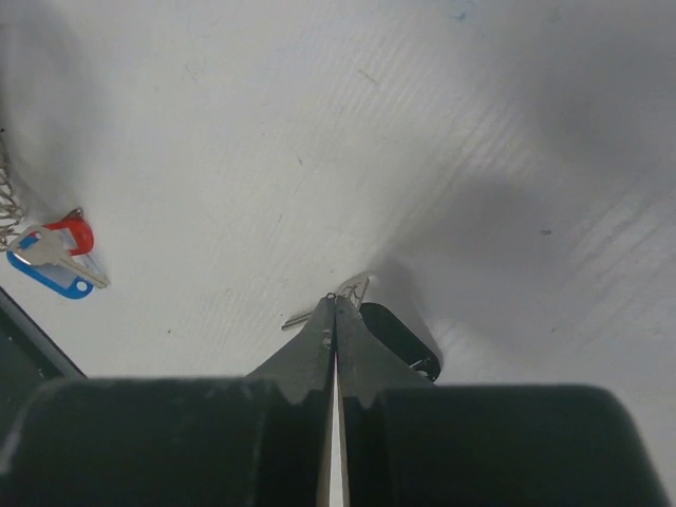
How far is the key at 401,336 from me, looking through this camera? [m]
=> 0.169 meters.
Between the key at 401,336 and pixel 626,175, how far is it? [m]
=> 0.096 meters.
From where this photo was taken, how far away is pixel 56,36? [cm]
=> 21.8 centimeters.
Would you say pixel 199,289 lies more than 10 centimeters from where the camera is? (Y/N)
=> Y.
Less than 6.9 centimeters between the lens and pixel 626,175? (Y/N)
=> N.
